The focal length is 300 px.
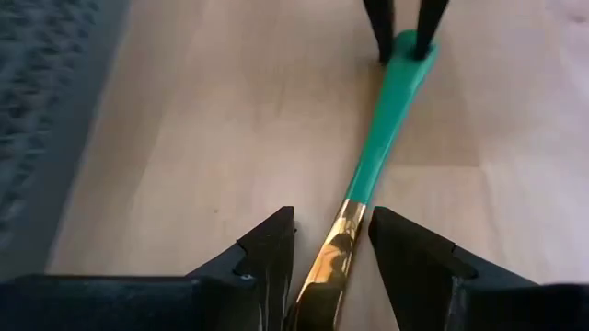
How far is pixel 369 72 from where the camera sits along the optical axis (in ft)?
0.477

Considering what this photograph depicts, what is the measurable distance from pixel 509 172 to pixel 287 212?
8.7 centimetres

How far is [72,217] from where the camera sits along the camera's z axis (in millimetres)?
125

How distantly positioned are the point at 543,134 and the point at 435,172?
4.7cm

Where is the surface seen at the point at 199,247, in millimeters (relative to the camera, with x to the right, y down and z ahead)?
(-37, 30, 113)

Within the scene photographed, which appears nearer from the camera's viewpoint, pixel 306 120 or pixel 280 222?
pixel 280 222

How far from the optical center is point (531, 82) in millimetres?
132

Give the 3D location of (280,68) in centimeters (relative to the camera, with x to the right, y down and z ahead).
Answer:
(-0.9, -5.1, 15.3)

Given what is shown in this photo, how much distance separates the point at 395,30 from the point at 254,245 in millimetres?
140

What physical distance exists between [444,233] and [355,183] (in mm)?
36

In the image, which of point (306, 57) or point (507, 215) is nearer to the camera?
point (507, 215)

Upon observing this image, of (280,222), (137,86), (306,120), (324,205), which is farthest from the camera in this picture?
(137,86)

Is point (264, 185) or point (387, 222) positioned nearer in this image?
point (387, 222)

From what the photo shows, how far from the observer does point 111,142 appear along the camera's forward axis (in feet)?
0.465

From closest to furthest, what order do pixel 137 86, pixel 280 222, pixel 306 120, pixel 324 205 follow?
pixel 280 222 → pixel 324 205 → pixel 306 120 → pixel 137 86

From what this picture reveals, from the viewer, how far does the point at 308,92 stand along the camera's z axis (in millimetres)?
144

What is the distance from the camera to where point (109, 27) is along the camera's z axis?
6.87 inches

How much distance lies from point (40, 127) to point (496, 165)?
0.183m

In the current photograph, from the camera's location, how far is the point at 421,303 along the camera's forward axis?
0.223 ft

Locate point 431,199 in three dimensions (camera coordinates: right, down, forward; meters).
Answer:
(0.050, 0.012, 0.112)

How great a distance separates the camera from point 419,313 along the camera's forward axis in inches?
2.73

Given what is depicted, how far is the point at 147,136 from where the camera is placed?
0.141m
